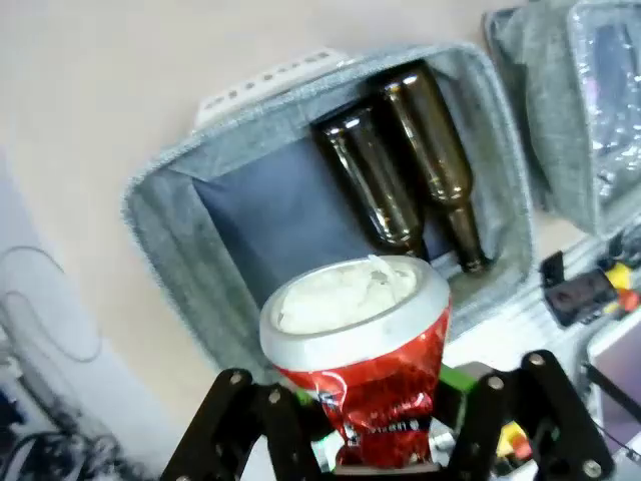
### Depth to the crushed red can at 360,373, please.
Approximately 9.5 centimetres

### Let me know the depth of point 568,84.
Approximately 21.3 centimetres

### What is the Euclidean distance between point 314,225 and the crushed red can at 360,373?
Approximately 22.7 centimetres

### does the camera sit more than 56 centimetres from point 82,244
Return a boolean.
False

